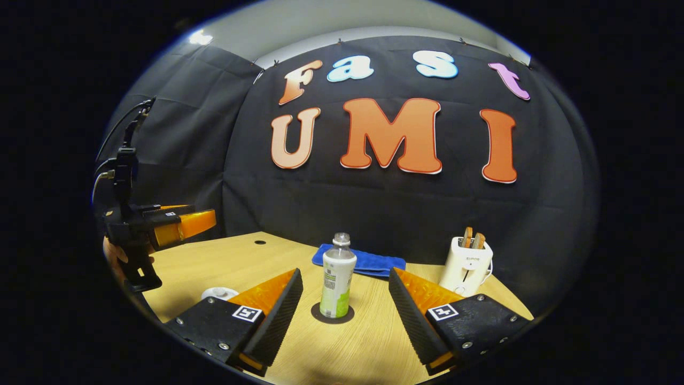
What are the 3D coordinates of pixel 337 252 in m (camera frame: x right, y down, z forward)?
(-0.008, 0.091, 0.239)

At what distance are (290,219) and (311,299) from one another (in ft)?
1.38

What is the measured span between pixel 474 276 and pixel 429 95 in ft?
1.99

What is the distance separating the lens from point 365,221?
544 millimetres

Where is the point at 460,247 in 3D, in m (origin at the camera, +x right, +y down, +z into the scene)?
(0.270, 0.132, 0.309)

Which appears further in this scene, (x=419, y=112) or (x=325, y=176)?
(x=325, y=176)

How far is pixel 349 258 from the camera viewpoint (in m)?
0.24

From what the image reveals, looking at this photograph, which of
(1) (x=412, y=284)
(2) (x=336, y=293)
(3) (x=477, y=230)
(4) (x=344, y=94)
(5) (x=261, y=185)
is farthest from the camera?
(5) (x=261, y=185)

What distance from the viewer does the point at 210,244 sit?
482 mm

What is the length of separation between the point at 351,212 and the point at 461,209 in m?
0.35

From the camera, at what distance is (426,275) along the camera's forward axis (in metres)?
0.42

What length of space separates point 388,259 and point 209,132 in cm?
107.5

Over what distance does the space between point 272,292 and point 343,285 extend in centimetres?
17.0

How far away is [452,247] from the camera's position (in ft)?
1.08

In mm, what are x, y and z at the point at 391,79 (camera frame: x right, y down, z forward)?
(178, -491, 464)

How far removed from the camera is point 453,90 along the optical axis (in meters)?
0.38

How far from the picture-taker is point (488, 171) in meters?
0.37

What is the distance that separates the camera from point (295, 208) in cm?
65.3

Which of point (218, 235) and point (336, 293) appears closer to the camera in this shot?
point (336, 293)

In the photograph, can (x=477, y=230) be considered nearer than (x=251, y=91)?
Yes

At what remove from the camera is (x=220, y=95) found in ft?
2.07

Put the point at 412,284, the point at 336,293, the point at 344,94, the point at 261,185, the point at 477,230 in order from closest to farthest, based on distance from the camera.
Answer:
the point at 412,284 < the point at 336,293 < the point at 477,230 < the point at 344,94 < the point at 261,185

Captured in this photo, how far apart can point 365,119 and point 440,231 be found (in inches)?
18.49
